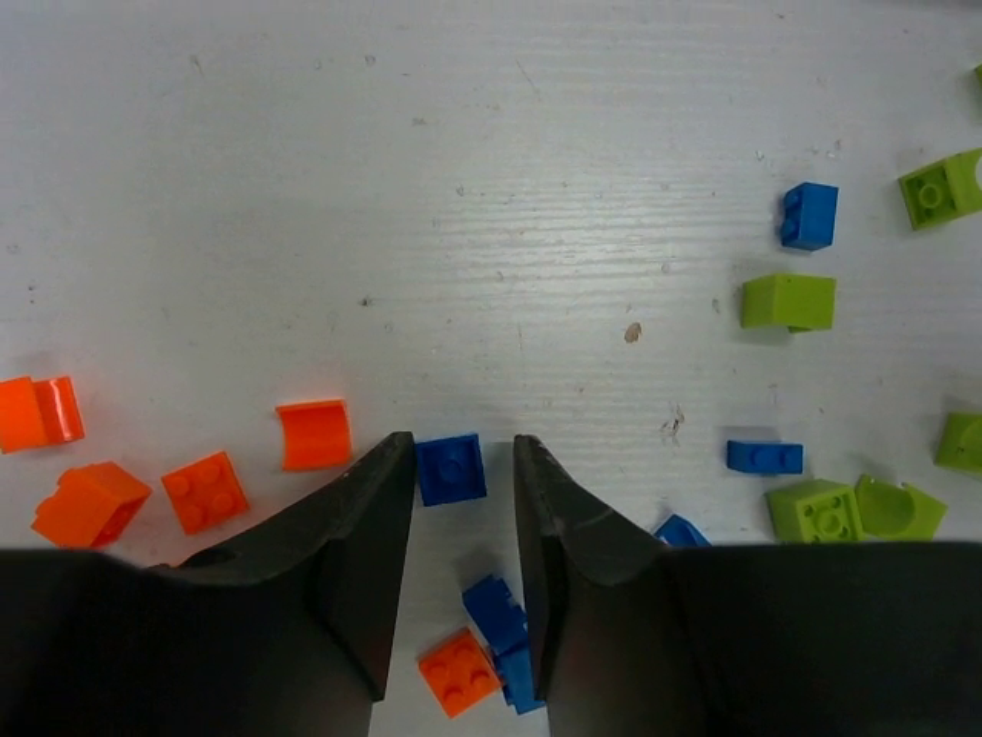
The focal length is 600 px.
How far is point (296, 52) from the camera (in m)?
0.152
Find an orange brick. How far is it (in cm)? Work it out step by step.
Location: (97, 499)
Opposite edges: (58, 482), (121, 531)
Span in pixels = √((121 - 58)² + (531 - 482)²) = 80 px
True span ≈ 1.8 cm
Distance = focal length × true span / span in pixels = 600 × 1.8 / 80 = 13.5 cm
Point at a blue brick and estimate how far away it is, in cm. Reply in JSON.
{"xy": [775, 459], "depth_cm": 15.5}
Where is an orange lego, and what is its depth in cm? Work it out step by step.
Location: (458, 671)
Opposite edges: (441, 644), (476, 700)
Span in pixels = √((476 - 441)² + (700 - 644)²) = 66 px
True span ≈ 1.7 cm
Distance = focal length × true span / span in pixels = 600 × 1.7 / 66 = 15.5 cm
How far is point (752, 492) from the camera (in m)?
0.163
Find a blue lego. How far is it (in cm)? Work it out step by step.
Location: (809, 203)
Opposite edges: (805, 249), (812, 183)
Span in pixels = √((812 - 805)² + (249 - 183)²) = 66 px
True span ≈ 1.7 cm
Distance = focal length × true span / span in pixels = 600 × 1.7 / 66 = 15.5 cm
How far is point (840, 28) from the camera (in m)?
0.166
